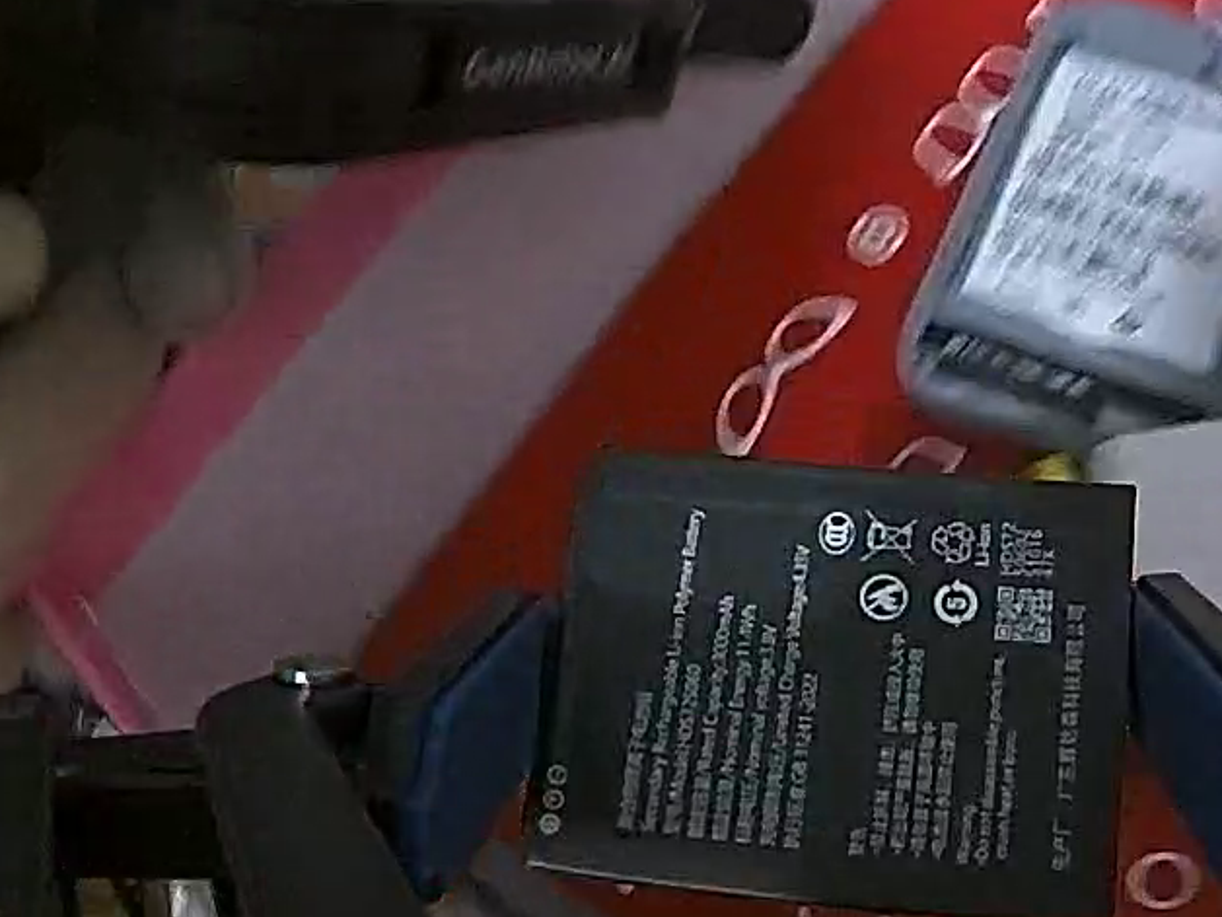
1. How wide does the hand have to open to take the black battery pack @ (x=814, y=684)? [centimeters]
5.0 cm
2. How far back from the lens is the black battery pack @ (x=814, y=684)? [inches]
4.8 in
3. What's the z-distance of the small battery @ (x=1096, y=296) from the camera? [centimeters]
26.0 cm
